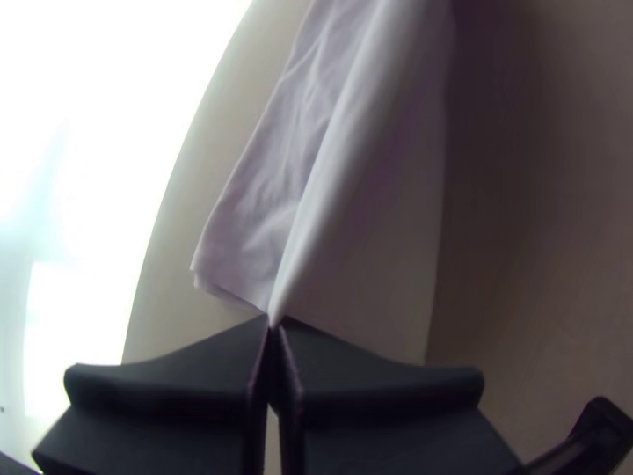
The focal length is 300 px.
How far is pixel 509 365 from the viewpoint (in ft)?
0.508

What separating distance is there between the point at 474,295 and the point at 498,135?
0.387 ft

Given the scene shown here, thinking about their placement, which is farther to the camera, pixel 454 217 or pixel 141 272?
pixel 141 272

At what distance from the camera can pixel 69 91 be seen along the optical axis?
12.49 inches

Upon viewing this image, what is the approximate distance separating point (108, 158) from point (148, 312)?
0.893ft

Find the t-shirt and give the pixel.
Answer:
(362,159)

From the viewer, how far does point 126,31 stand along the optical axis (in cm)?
35.7

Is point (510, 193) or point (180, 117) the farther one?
point (180, 117)

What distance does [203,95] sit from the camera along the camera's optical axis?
0.383m

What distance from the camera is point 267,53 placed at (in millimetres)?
336

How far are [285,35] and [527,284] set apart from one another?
0.375m

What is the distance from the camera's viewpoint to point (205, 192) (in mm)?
326

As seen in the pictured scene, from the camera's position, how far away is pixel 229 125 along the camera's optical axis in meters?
0.334

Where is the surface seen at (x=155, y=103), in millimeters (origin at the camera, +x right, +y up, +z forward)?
(-275, 241, 441)

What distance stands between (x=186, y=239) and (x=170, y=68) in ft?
1.162

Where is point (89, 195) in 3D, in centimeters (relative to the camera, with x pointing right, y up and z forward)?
(-36.6, 7.2, 39.0)

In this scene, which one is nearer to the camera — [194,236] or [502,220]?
[502,220]

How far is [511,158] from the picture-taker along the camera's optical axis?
0.182 m
